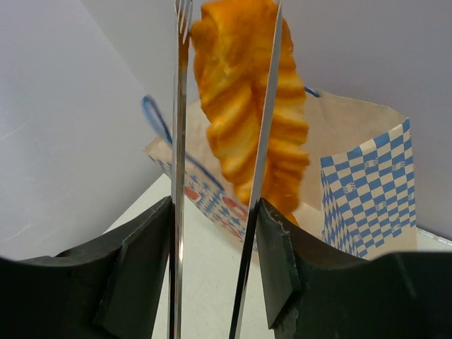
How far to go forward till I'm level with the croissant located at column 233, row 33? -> In the gripper's forward direction, the gap from the tips to the croissant located at column 233, row 33 measures 5.2 cm.
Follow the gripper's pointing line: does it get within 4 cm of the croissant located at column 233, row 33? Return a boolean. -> false
